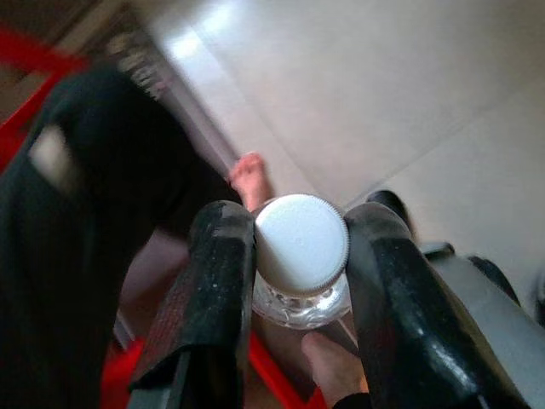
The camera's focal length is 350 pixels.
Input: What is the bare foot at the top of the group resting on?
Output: The floor.
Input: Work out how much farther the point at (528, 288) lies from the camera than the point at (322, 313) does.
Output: Along the depth axis, the point at (528, 288) lies beyond the point at (322, 313) by 46.9 centimetres.
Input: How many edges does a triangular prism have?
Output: A triangular prism has nine edges.
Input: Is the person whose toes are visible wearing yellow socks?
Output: No, the feet are bare.
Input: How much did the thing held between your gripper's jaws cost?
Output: Can't tell from the photo.
